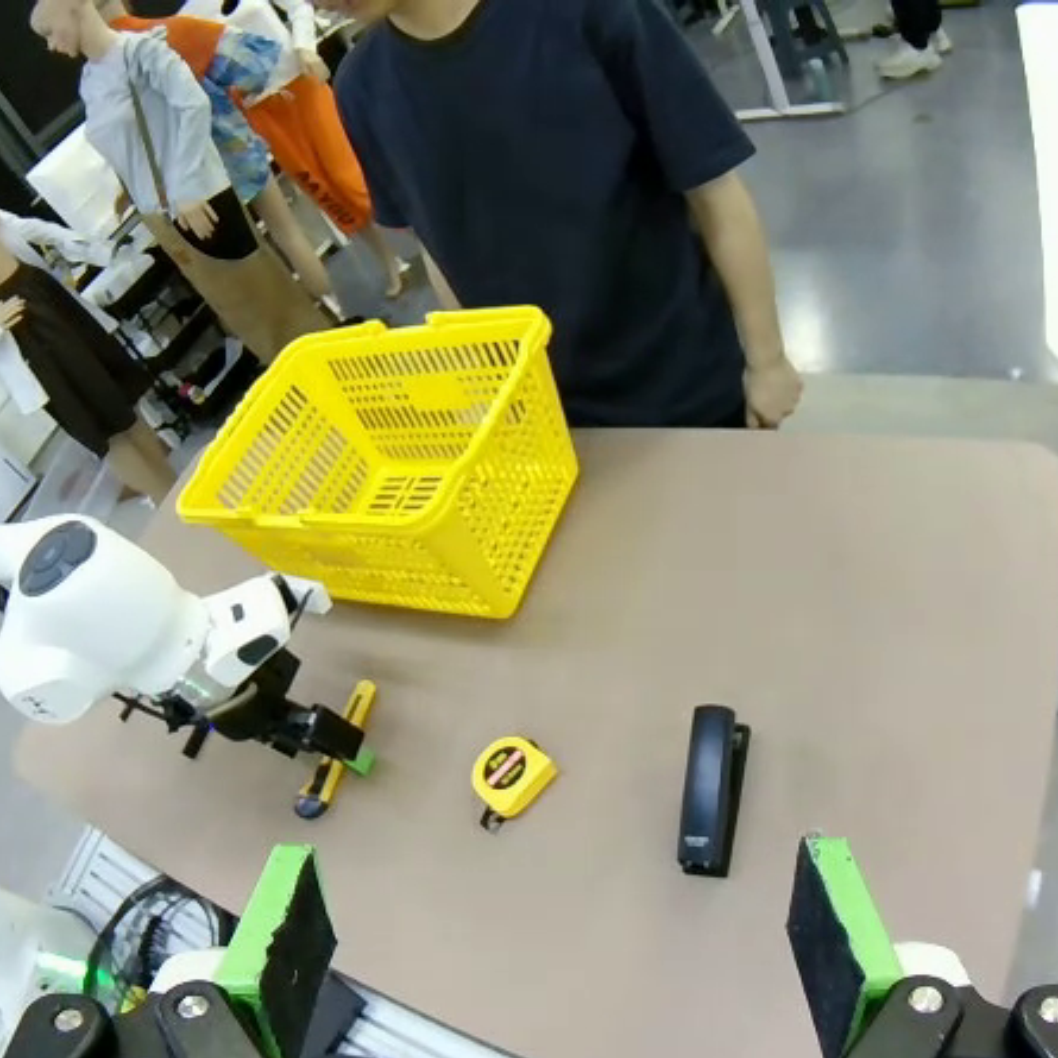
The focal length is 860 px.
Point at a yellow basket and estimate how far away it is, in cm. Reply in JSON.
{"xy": [393, 464], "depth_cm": 100.2}
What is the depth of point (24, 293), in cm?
195.5
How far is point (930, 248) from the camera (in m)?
2.257
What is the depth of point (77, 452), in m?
3.495
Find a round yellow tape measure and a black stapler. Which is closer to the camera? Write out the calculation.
Round yellow tape measure: at (512, 771), depth ≈ 67.8 cm
Black stapler: at (712, 792), depth ≈ 57.4 cm
Depths: 57.4 < 67.8
Closer: black stapler
